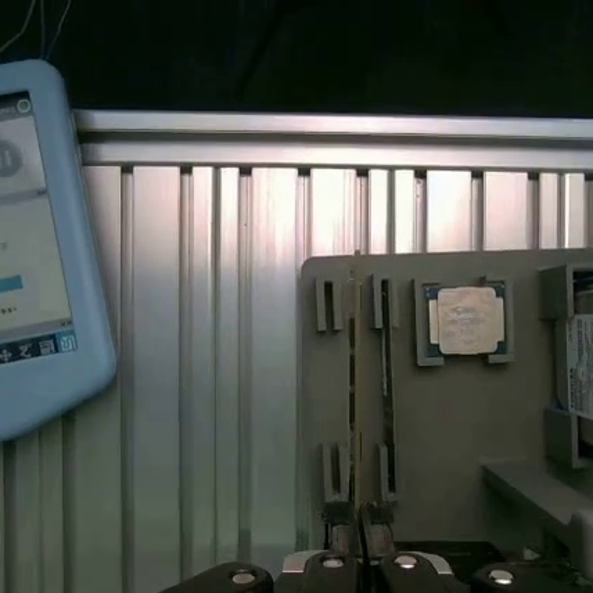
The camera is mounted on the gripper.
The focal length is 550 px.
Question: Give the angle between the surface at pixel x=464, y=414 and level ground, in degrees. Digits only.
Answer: 0

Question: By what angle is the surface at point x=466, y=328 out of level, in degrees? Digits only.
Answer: 1

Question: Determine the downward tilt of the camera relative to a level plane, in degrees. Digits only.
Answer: 86

